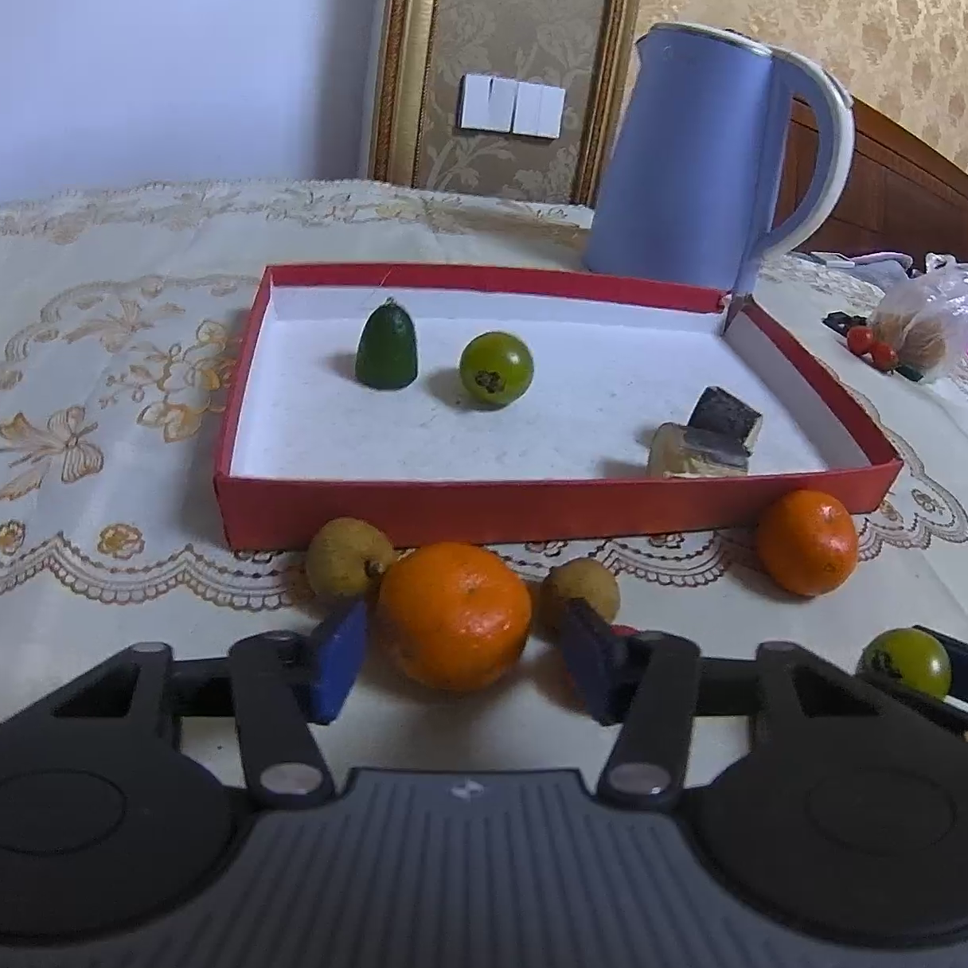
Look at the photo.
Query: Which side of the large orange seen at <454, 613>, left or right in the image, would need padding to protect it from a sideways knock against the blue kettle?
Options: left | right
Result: right
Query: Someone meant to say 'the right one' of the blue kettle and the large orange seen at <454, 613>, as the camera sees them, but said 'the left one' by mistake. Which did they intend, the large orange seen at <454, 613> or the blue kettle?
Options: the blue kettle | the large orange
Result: the blue kettle
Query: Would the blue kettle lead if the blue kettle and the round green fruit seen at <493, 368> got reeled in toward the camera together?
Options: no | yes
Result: no
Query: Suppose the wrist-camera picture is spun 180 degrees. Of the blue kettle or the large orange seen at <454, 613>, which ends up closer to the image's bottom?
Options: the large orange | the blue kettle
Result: the blue kettle
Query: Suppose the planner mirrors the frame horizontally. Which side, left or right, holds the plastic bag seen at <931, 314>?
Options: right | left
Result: left
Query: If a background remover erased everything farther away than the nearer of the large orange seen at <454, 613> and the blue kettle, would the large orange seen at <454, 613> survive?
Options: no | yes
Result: yes
